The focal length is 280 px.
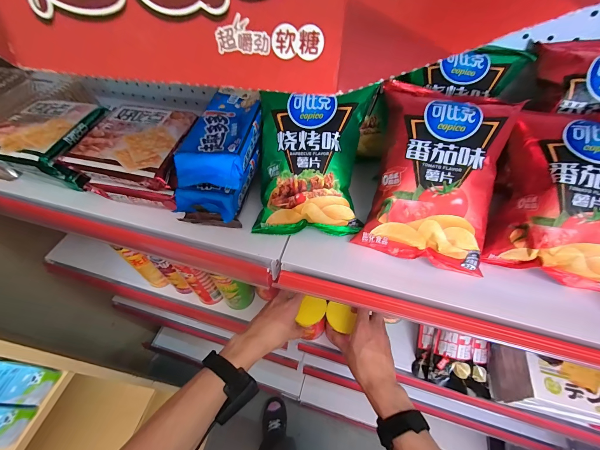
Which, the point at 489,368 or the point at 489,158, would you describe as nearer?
the point at 489,158

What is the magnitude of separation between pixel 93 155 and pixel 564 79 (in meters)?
0.537

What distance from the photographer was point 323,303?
50.6 centimetres

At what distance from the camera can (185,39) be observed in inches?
3.58

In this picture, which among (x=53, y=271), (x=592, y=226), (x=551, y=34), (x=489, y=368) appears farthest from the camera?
(x=53, y=271)

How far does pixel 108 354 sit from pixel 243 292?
0.922 m

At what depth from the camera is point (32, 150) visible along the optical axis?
345 millimetres

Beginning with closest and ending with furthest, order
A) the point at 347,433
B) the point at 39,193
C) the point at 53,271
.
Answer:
the point at 39,193 → the point at 53,271 → the point at 347,433

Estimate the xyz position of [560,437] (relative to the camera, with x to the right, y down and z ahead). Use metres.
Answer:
(0.621, 0.507, 0.662)

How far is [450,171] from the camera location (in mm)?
278

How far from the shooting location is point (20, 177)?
1.422ft

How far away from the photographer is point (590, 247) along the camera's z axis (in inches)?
10.26

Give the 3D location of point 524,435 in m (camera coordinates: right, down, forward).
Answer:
(0.574, 0.539, 0.709)

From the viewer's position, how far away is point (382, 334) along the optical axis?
1.424 ft

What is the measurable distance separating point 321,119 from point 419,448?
38.8cm

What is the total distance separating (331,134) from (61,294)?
113.7 cm

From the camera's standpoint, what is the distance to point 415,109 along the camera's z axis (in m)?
0.290

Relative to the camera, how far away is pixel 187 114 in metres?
0.379

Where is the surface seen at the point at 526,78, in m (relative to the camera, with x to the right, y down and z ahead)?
(0.284, -0.184, 0.348)

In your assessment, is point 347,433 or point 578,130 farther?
point 347,433

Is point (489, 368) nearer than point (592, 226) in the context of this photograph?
No

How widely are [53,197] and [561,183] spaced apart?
2.283 feet
